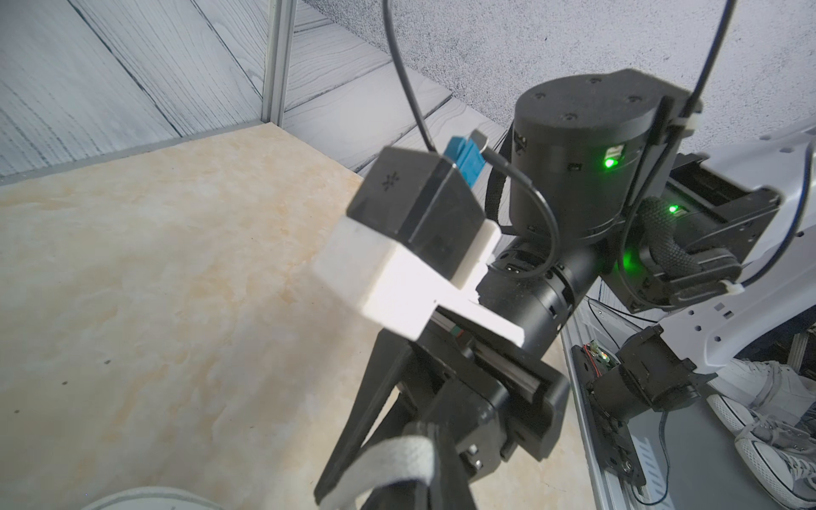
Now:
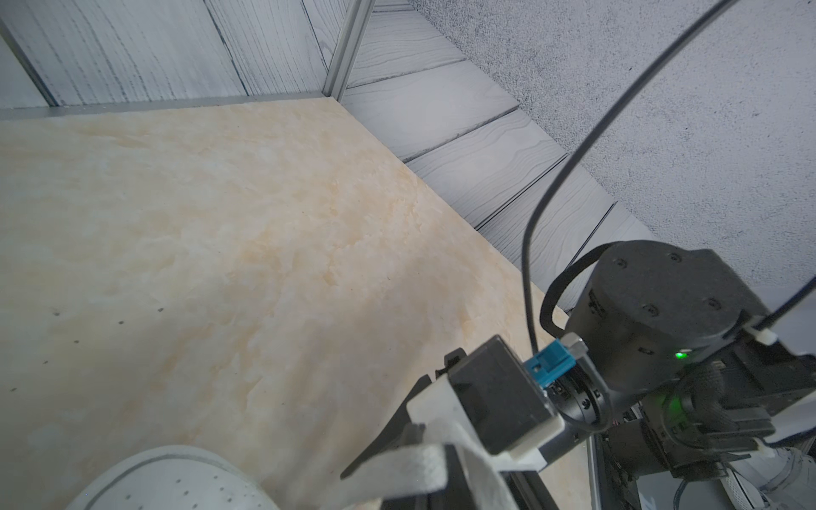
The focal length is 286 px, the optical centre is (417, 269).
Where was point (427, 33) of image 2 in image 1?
[351, 43]
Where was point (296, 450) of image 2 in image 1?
[270, 468]
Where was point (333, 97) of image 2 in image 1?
[272, 122]
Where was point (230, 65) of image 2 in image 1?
[154, 110]
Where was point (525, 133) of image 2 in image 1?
[464, 119]
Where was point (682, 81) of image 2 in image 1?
[595, 41]
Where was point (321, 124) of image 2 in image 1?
[263, 150]
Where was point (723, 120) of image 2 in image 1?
[639, 70]
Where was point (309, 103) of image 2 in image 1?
[247, 132]
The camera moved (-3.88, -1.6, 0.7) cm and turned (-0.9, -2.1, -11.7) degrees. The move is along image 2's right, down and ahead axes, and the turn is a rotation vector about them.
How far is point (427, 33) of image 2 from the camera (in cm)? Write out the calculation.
Match in image 1: (351, 43)
Lens distortion: small, but non-square pixels can throw off triangulation
Estimated depth ≈ 53.1 cm
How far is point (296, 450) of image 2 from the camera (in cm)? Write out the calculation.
Match in image 1: (270, 468)
Lens distortion: small, but non-square pixels can throw off triangulation
Estimated depth ≈ 22.2 cm
